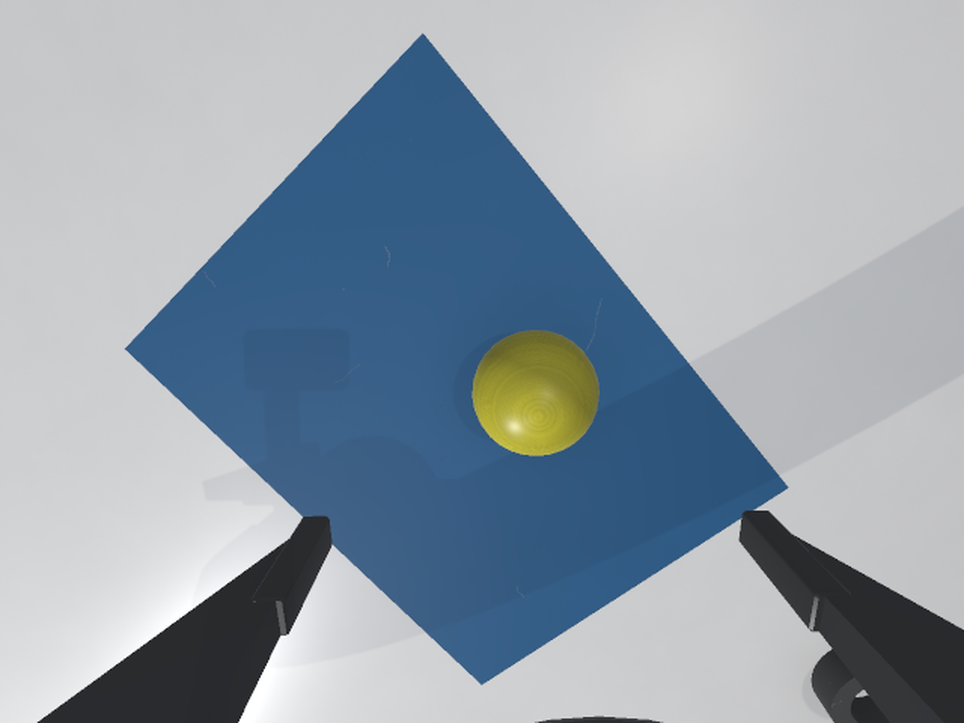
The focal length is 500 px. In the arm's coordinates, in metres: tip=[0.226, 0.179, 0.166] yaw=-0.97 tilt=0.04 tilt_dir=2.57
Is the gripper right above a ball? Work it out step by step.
Ball: at (535, 392)
Where the gripper would land: (523, 417)
Offset right in the picture: about 0.005 m
Offset up in the picture: about 0.010 m
Picture right, in the arm's axes = (cos(yaw), sin(yaw)) = (cos(-0.97), sin(-0.97)) = (0.565, -0.825)
Picture up, in the arm's axes = (-sin(yaw), cos(yaw)) = (0.825, 0.565)
Move = offset right * picture right + offset up * picture up = 0.005 * (0.565, -0.825) + 0.010 * (0.825, 0.565) = (0.011, 0.002) m
Goal = tip + move = (0.226, 0.179) + (0.011, 0.002) = (0.237, 0.181) m
Distance to move = sqrt(0.011^2 + 0.002^2) = 0.011 m
Lined up (within 0.02 m)? 0.011 < 0.02, so yes
